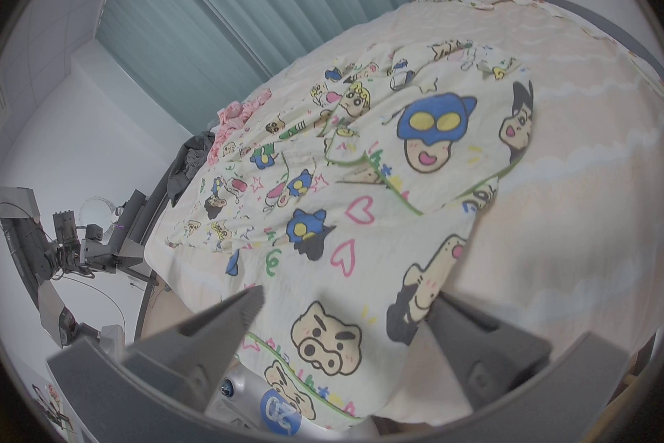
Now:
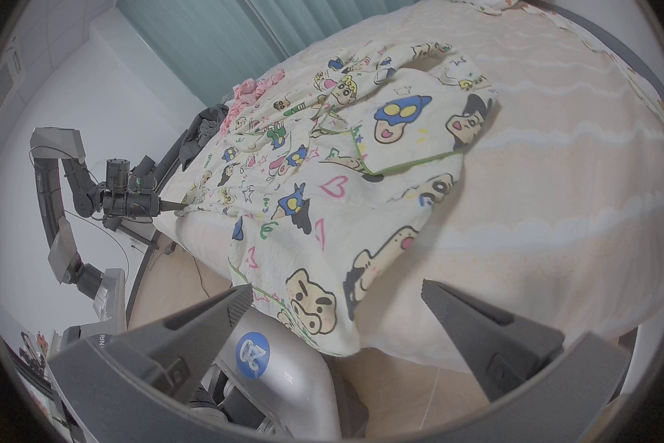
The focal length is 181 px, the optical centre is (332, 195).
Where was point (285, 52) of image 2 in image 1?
[267, 71]
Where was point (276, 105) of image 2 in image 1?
[269, 128]
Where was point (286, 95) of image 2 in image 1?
[279, 114]
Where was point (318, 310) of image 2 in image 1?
moved
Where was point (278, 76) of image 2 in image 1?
[265, 96]
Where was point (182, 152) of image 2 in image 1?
[170, 187]
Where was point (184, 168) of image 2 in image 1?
[173, 204]
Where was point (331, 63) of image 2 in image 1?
[328, 74]
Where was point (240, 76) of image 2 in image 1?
[225, 99]
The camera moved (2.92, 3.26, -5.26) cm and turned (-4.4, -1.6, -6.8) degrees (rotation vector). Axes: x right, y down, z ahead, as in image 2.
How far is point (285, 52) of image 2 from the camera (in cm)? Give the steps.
Same point in image 1: (267, 71)
Lens distortion: too large to triangulate
Depth by eye ≈ 138.9 cm
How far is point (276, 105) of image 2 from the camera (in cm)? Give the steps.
Same point in image 1: (269, 128)
Lens distortion: too large to triangulate
Depth by eye ≈ 35.4 cm
